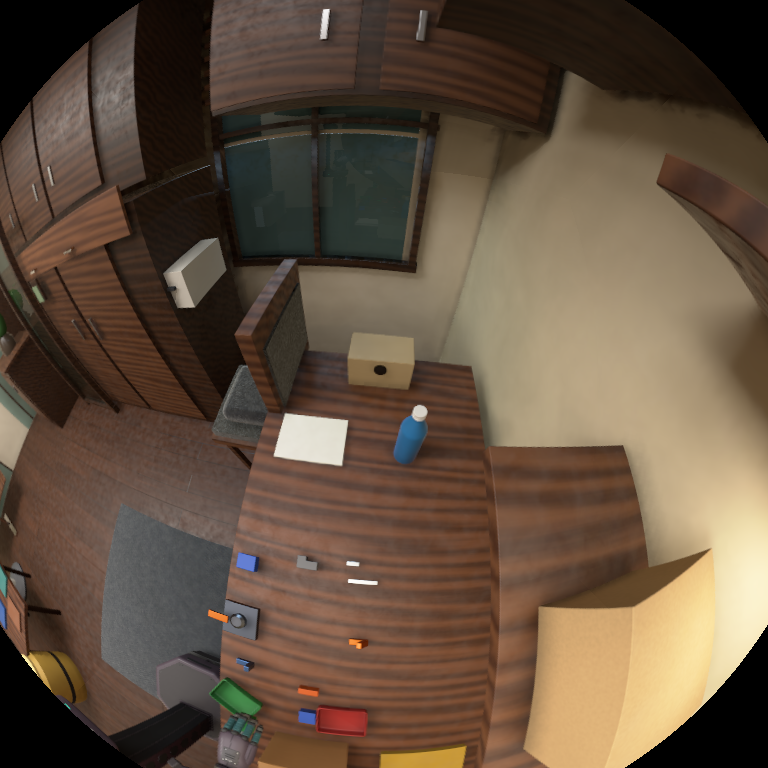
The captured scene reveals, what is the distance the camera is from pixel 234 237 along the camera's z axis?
4.026 ft

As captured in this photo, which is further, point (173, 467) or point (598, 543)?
point (173, 467)

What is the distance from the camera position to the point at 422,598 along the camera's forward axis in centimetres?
57.2

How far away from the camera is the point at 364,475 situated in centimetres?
78.9

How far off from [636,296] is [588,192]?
1.019ft

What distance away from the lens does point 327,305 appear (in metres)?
1.678

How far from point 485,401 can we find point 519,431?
1.040ft

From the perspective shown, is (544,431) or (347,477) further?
(347,477)

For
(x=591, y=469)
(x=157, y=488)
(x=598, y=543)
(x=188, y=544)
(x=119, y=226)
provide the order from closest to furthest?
(x=598, y=543) < (x=591, y=469) < (x=119, y=226) < (x=188, y=544) < (x=157, y=488)

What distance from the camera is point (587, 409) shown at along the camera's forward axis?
47.9 cm

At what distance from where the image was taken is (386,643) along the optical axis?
0.485 metres

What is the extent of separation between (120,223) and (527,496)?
131.1 cm

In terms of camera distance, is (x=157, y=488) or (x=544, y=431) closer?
(x=544, y=431)

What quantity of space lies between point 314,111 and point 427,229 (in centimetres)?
82.7

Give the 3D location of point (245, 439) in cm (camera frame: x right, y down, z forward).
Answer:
(-62.2, 24.9, 110.2)

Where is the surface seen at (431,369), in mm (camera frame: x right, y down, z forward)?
(188, -57, 1071)

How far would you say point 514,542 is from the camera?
25.0 cm

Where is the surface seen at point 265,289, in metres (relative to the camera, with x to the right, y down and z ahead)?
(-0.351, -0.280, 0.725)

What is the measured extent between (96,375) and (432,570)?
2.523 meters

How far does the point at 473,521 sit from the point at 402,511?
0.219 m

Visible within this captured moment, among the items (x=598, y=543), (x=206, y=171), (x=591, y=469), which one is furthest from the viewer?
(x=206, y=171)

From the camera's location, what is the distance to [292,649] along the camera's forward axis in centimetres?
44.5

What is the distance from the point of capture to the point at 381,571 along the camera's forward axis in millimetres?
617
